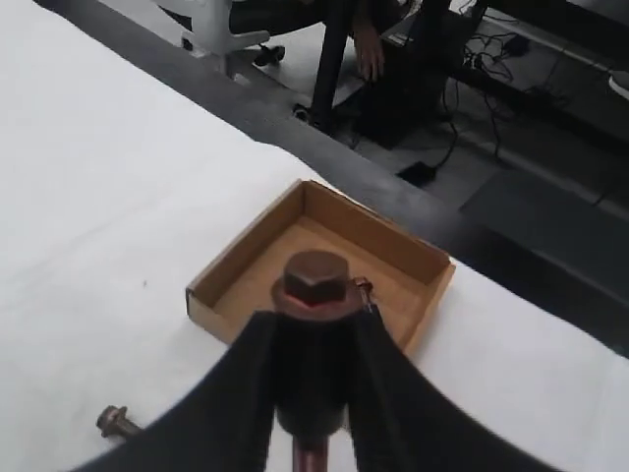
- what is distance of the bolt at (116, 424) to the camera
Roughly is fine.
- 296 millimeters
- Pick the nearer of the spot at pixel (576, 132) and the spot at pixel (243, 442).
- the spot at pixel (243, 442)
- Depth-wise, which is further back, the cardboard box at (251, 264) or the spot at pixel (532, 166)?
- the spot at pixel (532, 166)
- what is distance of the spot at pixel (452, 395) to the camera
Roughly is fine.
- 360 millimeters
